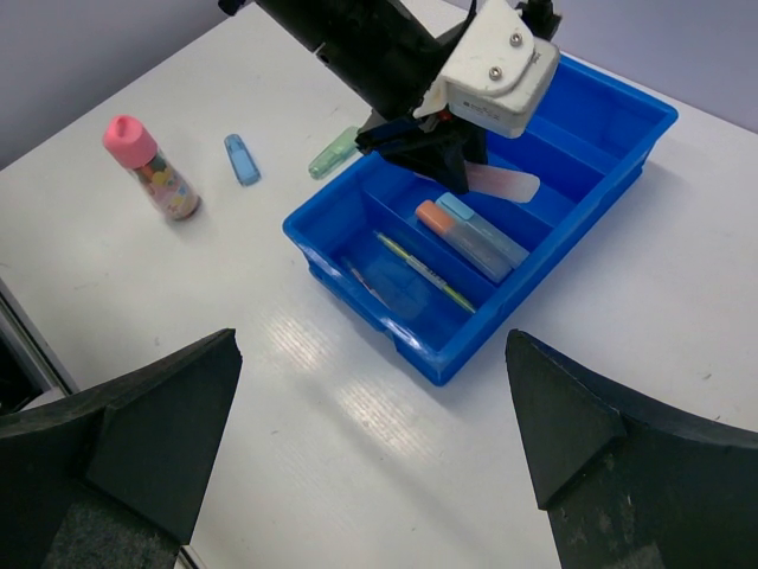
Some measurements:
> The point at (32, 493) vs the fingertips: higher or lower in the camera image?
lower
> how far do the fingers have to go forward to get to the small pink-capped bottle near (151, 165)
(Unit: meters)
about 0.313 meters
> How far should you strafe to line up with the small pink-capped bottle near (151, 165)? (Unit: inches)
left: 9.5 inches
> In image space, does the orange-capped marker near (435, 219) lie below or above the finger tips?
above
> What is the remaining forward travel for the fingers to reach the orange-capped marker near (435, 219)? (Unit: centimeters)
about 27.7 centimeters
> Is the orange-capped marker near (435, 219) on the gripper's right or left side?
right
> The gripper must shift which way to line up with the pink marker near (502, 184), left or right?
right
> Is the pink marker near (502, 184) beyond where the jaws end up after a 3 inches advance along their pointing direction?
yes
